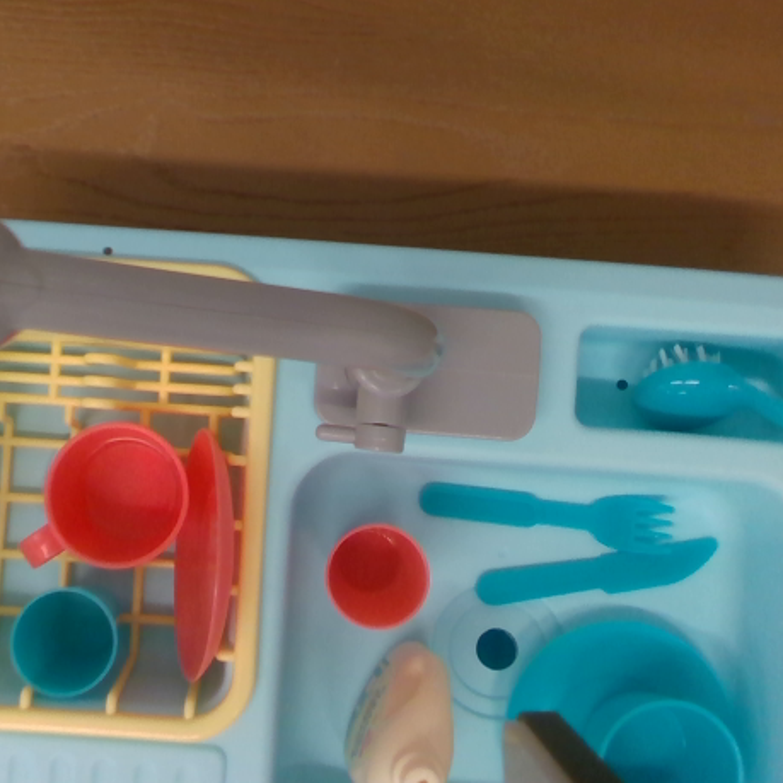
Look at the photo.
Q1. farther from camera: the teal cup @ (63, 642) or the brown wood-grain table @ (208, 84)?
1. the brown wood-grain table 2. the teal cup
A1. 1. the brown wood-grain table

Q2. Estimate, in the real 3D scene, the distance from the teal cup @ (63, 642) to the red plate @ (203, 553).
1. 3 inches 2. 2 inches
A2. 1. 3 inches

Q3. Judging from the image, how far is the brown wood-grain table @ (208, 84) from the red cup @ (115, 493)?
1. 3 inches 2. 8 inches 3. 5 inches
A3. 2. 8 inches

